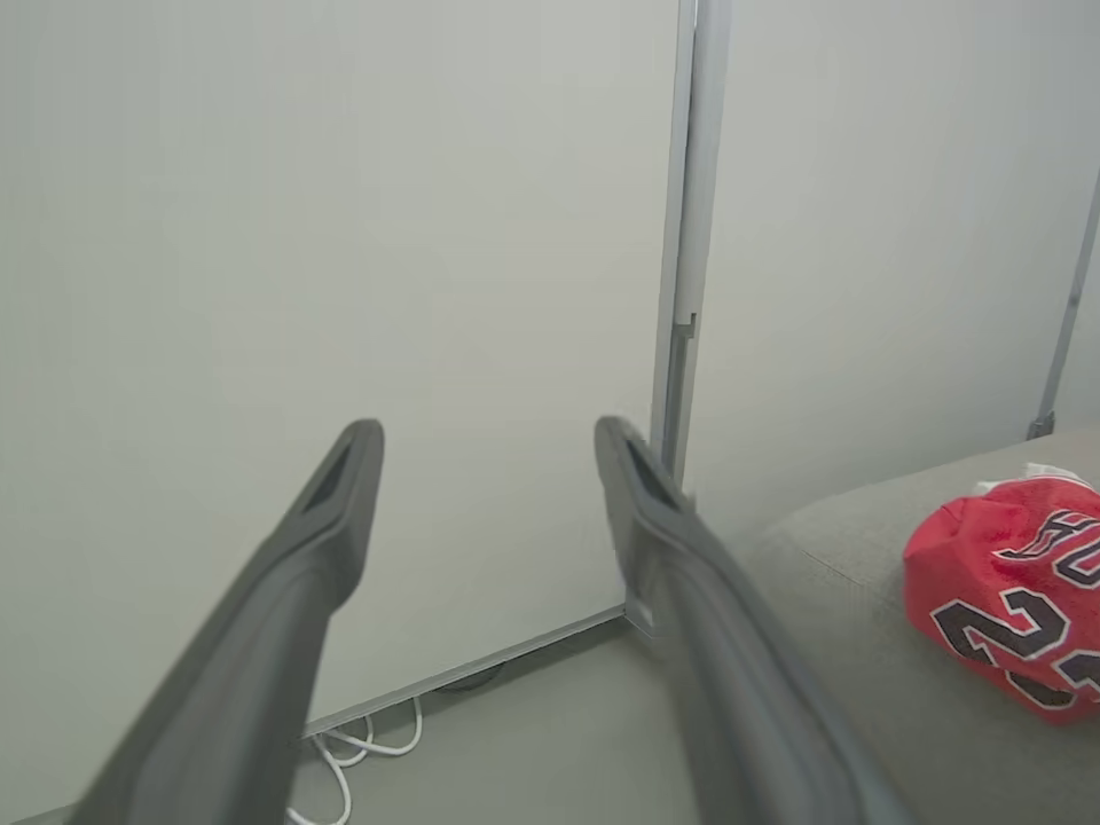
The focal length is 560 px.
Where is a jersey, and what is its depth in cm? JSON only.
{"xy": [1043, 590], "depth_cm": 31.8}
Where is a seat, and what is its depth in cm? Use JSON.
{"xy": [872, 619], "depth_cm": 43.4}
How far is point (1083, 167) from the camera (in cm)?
113.1
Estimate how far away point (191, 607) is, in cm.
54.0
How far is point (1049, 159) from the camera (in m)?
1.057
